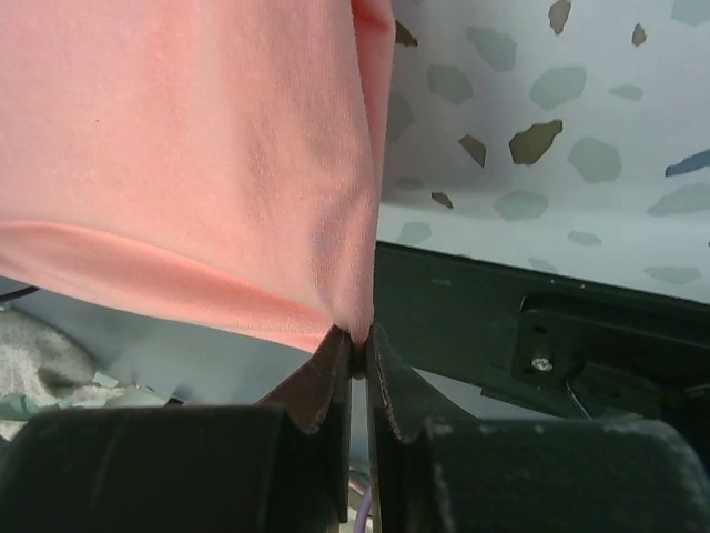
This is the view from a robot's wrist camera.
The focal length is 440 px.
What's the depth to pixel (568,204)? -> About 15.4 cm.
So how far away from us is pixel (501,151) in this picture? -> About 14.9 cm.
From where this photo was taken, how far away is pixel (449,207)? -> About 17.8 cm.
